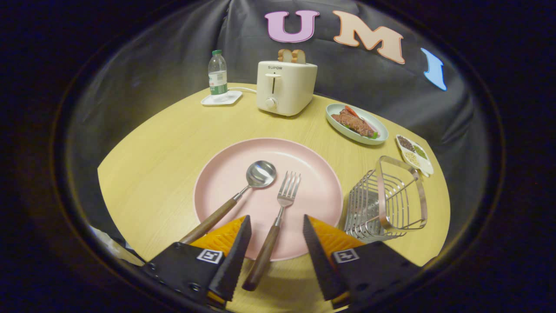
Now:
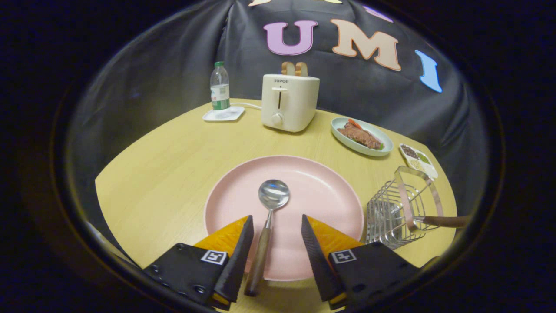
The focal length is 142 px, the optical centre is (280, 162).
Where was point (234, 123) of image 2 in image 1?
[231, 106]
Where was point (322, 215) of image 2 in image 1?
[305, 198]
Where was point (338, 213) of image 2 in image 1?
[319, 196]
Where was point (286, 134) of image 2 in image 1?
[280, 118]
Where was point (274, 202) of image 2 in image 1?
[260, 182]
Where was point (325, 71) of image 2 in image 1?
[325, 59]
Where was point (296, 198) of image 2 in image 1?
[281, 180]
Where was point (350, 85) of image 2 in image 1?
[350, 73]
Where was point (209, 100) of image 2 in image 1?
[207, 85]
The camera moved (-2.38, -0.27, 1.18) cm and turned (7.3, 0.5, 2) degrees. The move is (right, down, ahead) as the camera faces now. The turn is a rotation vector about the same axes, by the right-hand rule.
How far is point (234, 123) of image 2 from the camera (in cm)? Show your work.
In image 1: (231, 106)
Lens distortion: too large to triangulate
Estimated depth ≈ 42.5 cm
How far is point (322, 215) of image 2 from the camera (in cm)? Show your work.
In image 1: (305, 198)
Lens distortion: too large to triangulate
Estimated depth ≈ 18.7 cm
